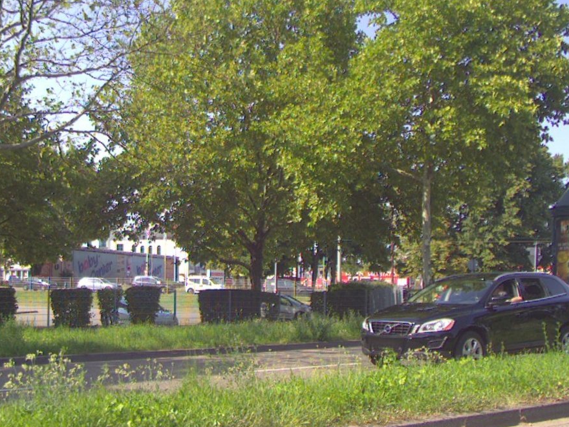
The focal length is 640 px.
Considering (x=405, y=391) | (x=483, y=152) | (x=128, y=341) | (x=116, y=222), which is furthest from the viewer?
(x=116, y=222)

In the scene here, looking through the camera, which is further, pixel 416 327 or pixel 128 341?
pixel 128 341

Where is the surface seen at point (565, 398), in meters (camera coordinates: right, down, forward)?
(2.96, 1.95, 7.50)

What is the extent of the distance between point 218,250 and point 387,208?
764cm

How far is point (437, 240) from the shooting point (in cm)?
7709

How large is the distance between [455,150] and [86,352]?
16.6 meters

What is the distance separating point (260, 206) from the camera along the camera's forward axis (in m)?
28.8

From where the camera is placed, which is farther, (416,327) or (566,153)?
(566,153)

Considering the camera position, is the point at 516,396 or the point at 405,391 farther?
the point at 516,396

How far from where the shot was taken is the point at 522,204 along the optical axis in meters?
78.7

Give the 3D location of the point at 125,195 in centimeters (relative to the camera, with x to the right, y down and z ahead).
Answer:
(-701, -79, 2741)

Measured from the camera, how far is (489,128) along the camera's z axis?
2403 cm

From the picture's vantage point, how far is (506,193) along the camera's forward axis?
78143 millimetres

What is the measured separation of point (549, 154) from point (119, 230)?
69.7m

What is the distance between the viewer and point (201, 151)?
22556 millimetres

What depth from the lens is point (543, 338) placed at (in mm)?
8984

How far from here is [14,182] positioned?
20550 millimetres

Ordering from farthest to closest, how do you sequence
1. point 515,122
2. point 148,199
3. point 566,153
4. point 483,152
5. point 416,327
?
1. point 566,153
2. point 148,199
3. point 483,152
4. point 515,122
5. point 416,327

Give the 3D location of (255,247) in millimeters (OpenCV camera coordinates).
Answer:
(-1426, 1518, 29732)

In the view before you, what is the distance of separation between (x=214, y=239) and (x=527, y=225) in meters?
58.4

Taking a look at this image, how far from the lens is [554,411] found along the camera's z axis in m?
7.22

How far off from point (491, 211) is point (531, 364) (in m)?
71.6

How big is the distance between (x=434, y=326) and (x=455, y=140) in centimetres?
1168
